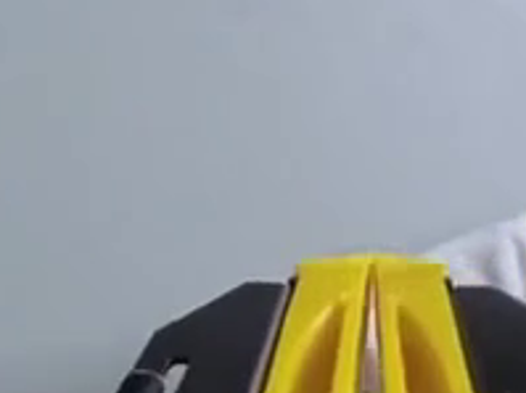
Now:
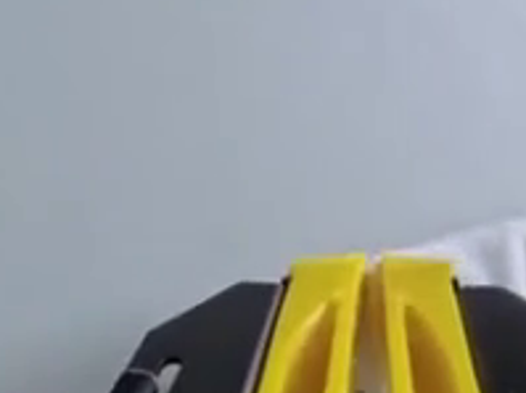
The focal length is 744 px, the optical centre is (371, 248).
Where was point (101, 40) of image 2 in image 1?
[100, 70]
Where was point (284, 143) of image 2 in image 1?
[280, 158]
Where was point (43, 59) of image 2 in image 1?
[46, 94]
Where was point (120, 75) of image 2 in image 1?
[120, 103]
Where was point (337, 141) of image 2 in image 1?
[331, 150]
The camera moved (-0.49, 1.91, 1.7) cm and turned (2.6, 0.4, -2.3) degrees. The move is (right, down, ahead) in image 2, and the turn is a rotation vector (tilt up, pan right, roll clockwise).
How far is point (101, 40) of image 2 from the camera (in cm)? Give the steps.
Match in image 1: (100, 70)
Lens distortion: too large to triangulate
Depth by eye ≈ 29.9 cm
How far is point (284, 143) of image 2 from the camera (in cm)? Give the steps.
Match in image 1: (280, 158)
Lens distortion: small
With the camera's turn undone = (280, 158) rotated by (-2.6, -0.4, 2.3) degrees = (278, 188)
Parallax in y = 188 − 143 = 45 px
Pixels from centre = 188 − 248 = -60 px
Depth = (focal length × move down − pixels from centre × move ahead) / parallax = (744 × 1.91 − (-60) × 1.7) / 45 = (1421.04 − (-102)) / 45 = 1523.04 / 45 = 33.8 cm
